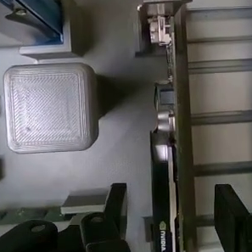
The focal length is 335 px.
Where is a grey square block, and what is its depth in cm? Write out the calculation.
Position in the image: (52, 108)
Edges: (5, 110), (97, 105)
Span in the image = √((97 − 5)² + (110 − 105)²) = 92 px
Actual span ≈ 2.9 cm
Depth = focal length × actual span ÷ span in the image = 335 × 2.9 ÷ 92 = 10.6 cm
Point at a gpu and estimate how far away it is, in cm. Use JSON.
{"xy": [171, 163], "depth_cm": 17.3}
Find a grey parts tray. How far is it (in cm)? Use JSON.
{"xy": [108, 52], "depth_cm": 24.5}
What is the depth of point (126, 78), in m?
0.245
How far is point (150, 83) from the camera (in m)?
0.246
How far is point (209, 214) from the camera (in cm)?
25.4
